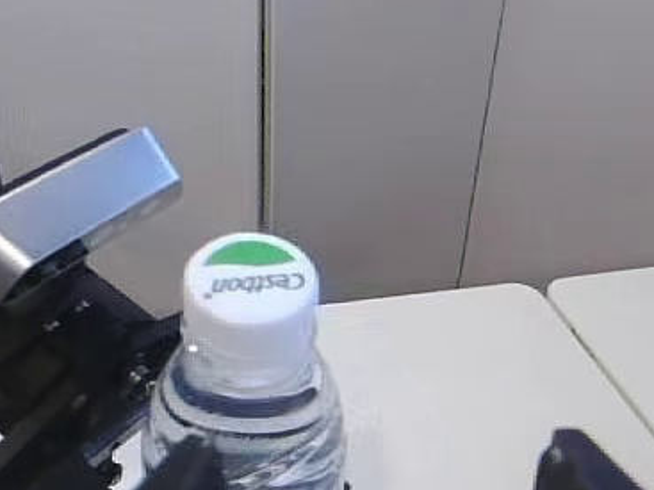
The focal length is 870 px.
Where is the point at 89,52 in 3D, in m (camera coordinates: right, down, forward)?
(-0.331, -0.269, 1.268)

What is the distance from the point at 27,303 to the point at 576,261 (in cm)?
153.0

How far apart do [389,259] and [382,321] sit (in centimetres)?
72.5

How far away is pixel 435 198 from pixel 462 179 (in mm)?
60

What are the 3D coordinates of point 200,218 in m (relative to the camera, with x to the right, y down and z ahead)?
(-0.205, -0.043, 1.446)

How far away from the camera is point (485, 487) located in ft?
2.37

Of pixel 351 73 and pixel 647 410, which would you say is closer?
pixel 647 410

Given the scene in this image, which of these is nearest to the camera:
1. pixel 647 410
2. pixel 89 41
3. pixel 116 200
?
pixel 116 200

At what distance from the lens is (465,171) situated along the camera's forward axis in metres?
1.58

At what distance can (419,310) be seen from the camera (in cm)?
93.2

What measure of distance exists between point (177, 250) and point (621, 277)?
750mm

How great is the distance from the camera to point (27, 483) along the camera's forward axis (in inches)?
13.09

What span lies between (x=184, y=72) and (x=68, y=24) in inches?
6.58

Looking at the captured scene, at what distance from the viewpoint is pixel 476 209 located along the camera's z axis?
1.64 m

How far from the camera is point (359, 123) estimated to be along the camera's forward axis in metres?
1.45

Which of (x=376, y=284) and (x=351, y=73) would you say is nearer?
(x=351, y=73)

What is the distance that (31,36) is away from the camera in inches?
48.87

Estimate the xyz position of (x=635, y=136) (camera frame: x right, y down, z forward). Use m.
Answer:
(0.571, -0.202, 1.595)

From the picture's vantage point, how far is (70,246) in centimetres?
33.4

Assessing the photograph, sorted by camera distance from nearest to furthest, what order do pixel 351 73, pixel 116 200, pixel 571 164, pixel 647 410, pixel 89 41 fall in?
pixel 116 200, pixel 647 410, pixel 89 41, pixel 351 73, pixel 571 164

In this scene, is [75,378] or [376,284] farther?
[376,284]

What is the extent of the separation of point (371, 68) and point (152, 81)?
13.38 inches

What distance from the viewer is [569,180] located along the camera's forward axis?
1633 millimetres
